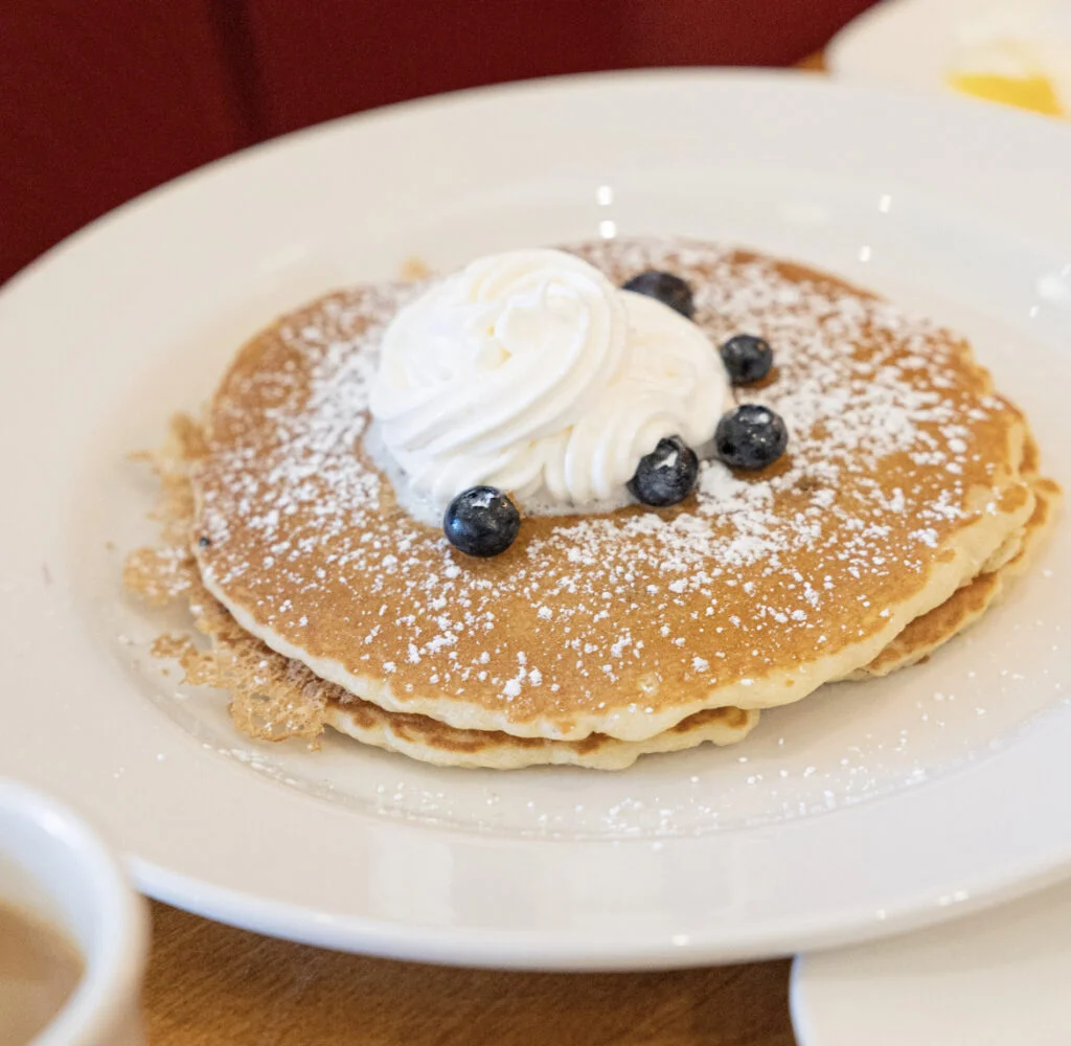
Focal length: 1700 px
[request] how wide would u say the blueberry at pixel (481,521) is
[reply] Around 1.5 centimeters.
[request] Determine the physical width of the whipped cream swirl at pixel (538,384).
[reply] Around 7.1 centimeters.
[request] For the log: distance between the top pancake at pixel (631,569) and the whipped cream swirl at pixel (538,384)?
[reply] Around 4.1 centimeters.
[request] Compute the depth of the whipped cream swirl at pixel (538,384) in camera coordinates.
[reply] Around 33.4 centimeters.
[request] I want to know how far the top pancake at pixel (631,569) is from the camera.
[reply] Around 32.6 centimeters.
